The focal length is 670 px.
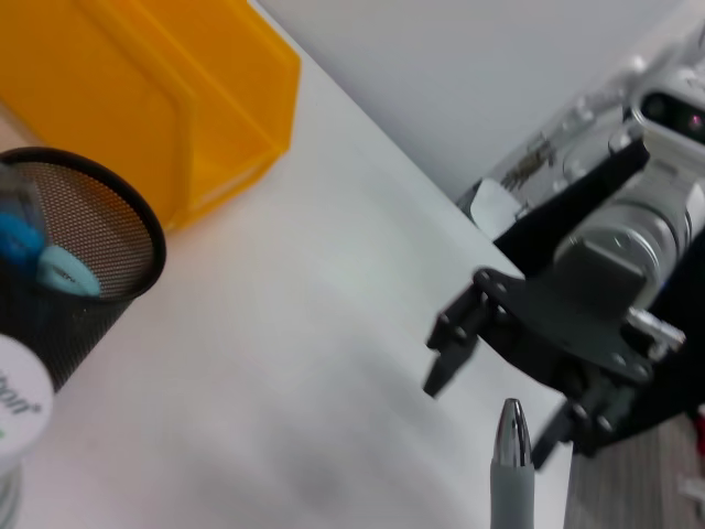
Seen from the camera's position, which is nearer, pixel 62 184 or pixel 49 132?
pixel 62 184

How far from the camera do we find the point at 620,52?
0.726m

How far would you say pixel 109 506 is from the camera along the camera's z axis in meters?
0.335

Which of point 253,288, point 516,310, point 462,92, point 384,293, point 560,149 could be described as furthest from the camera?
point 560,149

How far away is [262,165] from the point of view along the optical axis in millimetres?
513

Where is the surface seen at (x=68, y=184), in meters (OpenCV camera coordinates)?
(-0.130, -0.039, 0.320)

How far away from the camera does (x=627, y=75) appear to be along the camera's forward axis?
213.4cm

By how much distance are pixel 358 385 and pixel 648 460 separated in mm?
2149

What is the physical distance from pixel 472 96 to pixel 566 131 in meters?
1.631

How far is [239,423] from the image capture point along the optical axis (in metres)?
0.416

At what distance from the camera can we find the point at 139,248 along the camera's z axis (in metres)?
0.325

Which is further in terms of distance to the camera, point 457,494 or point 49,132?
point 457,494

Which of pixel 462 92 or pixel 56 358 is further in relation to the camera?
pixel 462 92

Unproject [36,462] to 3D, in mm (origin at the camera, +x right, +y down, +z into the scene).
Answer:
(-148, 94, 326)

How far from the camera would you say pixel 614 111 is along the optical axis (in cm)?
212.2

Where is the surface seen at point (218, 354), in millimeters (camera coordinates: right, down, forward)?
(-82, 57, 438)

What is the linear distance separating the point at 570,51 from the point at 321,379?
48.5 cm

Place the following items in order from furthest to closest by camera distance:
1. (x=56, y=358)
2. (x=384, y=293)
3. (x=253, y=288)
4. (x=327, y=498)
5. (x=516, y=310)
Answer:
(x=384, y=293) → (x=253, y=288) → (x=327, y=498) → (x=516, y=310) → (x=56, y=358)

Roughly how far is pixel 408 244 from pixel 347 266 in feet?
0.372

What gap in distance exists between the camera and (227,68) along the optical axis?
50.8 cm

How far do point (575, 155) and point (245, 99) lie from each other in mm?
1906

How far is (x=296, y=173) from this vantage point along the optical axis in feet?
2.062

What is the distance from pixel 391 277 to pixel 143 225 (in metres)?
0.333
